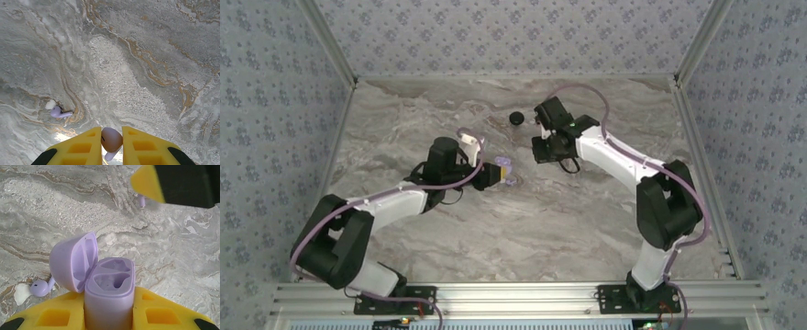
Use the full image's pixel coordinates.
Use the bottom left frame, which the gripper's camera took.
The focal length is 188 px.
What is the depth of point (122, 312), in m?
0.07
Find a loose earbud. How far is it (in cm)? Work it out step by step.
Pixel: (40, 287)
Edge pixels: (30, 290), (53, 285)
Size in the image = sqrt((53 - 30)**2 + (290 - 285)**2) = 24 px
Physical size ~ 2.3 cm
Depth = focal length * physical size / size in the image = 188 * 2.3 / 24 = 18.0 cm
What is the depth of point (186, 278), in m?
0.33
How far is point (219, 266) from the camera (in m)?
0.41
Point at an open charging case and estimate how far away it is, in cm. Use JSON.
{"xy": [109, 292], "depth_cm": 7.0}
